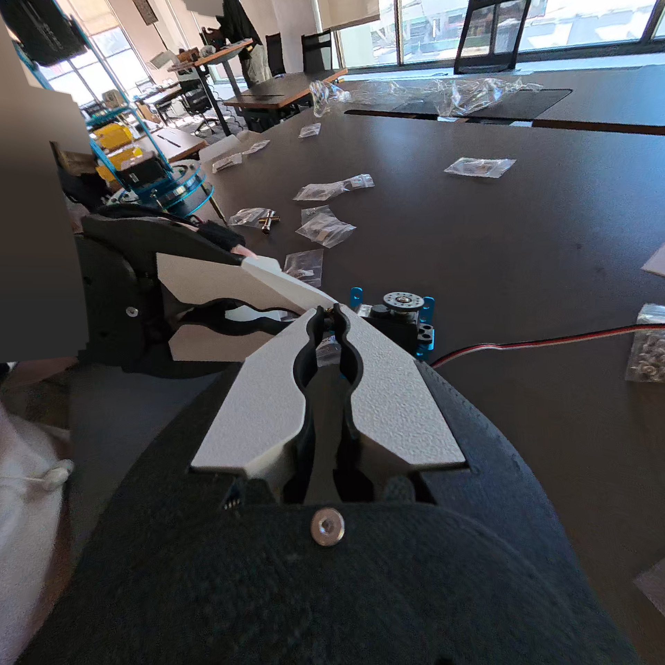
Operator: Find the depth of the spot at (241, 172). A rough figure will do. Spell it out.
Robot: Twenty inches
Operator: Please tell me the depth of the spot at (63, 462) as seen from the camera. A rough figure will do. Spell it out.
Robot: Eight inches
Operator: Check which of the spot at (519, 63) and the spot at (483, 337) is farther from the camera.
Robot: The spot at (519, 63)
Operator: Looking at this photo, is the spot at (275, 254) farther from the camera than the spot at (125, 449)? Reply YES or NO.
Robot: YES
Operator: For this image, determine the depth of the spot at (116, 462). A rough figure will do. Spell it out.
Robot: Eight inches
Operator: Give me the direct distance from the spot at (483, 337) to the spot at (116, 462). A rough figure will do. Spell it out.
Robot: Eleven inches
